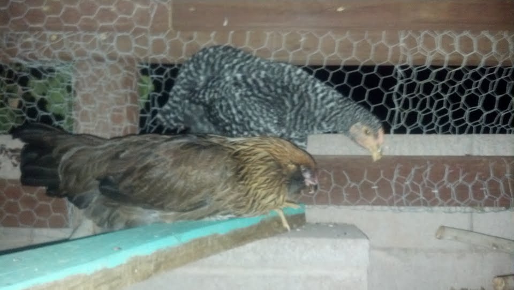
Query: What's the camera depth reading for the barred black and white chicken? Round it.
Result: 1.20 metres
